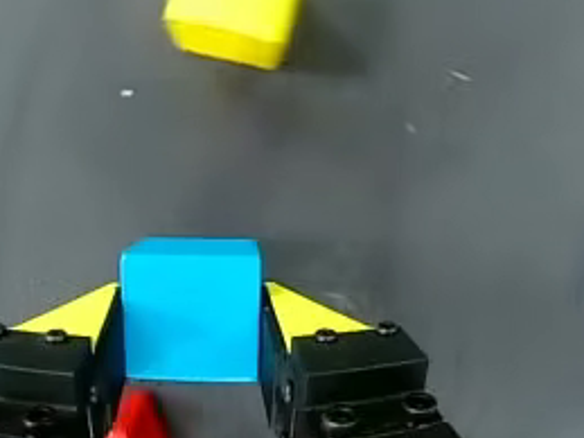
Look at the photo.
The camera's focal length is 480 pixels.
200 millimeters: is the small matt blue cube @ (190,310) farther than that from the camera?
no
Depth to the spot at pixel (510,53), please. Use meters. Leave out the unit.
0.148
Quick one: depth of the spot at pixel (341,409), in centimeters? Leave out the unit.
7.3
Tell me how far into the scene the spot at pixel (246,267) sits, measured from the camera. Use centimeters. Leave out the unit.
10.5
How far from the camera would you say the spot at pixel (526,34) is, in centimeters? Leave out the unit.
14.8
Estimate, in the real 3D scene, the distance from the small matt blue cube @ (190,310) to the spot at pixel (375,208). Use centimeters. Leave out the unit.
6.8
